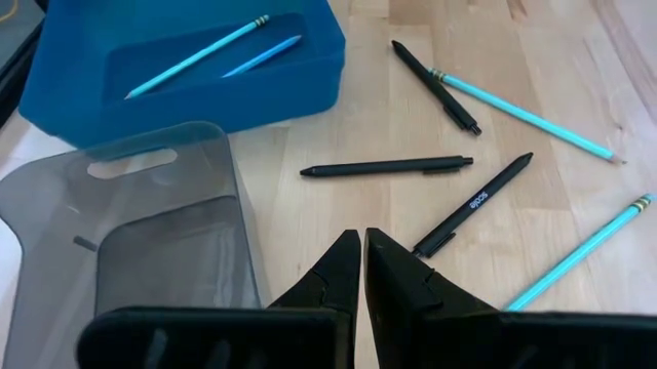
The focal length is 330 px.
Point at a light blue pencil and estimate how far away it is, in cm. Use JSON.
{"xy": [587, 247], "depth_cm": 23.8}
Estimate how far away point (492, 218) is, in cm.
25.7
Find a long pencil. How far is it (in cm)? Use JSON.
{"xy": [555, 129], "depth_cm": 29.2}
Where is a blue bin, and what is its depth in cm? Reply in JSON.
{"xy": [113, 41], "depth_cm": 37.4}
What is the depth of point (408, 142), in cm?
29.8
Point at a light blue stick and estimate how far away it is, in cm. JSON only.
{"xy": [293, 40], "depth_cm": 36.8}
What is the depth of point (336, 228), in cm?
25.9
